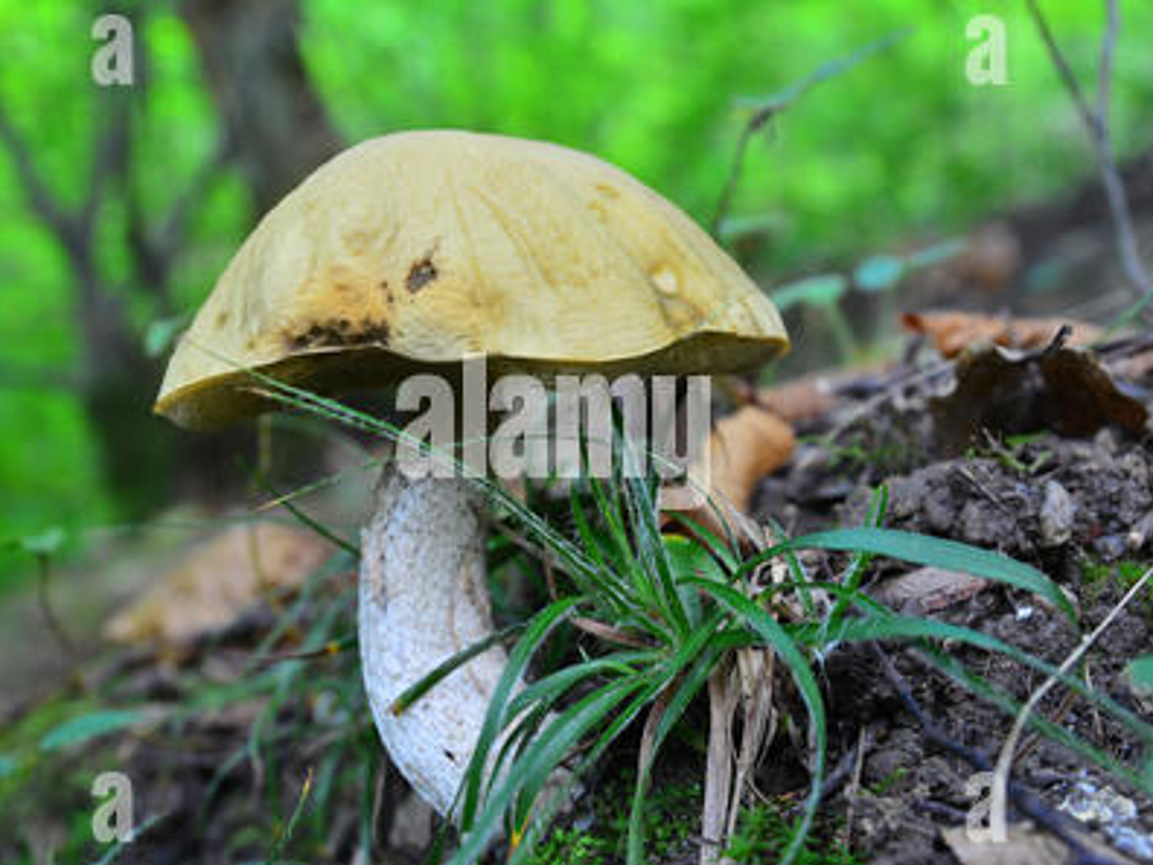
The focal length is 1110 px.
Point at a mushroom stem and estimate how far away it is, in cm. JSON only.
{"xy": [426, 627], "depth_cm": 24.1}
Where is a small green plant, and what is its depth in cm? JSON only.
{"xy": [682, 645], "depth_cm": 20.7}
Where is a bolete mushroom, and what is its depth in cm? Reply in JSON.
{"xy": [446, 307], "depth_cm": 20.2}
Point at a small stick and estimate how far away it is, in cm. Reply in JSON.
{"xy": [1014, 790], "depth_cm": 17.9}
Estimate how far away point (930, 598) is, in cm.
22.8
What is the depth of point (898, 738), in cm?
20.3
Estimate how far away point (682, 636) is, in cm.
21.0
